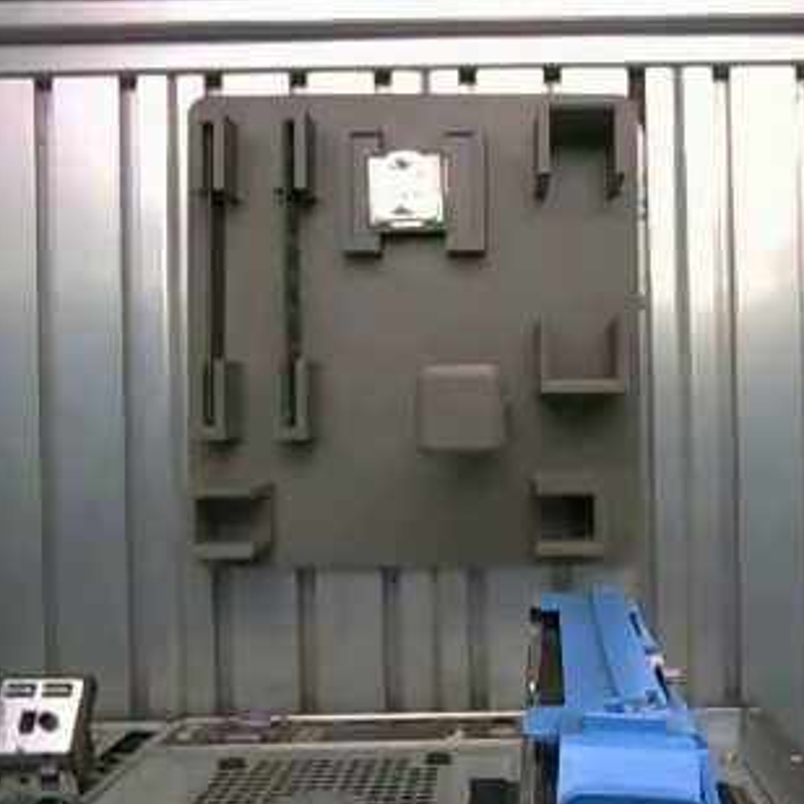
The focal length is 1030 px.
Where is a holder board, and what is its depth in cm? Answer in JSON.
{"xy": [415, 336], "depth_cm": 47.0}
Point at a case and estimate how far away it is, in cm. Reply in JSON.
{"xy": [360, 794], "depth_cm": 36.7}
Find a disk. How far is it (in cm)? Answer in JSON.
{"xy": [610, 755], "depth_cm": 13.3}
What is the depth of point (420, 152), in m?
0.46
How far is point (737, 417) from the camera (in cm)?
48.0
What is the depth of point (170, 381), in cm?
47.7
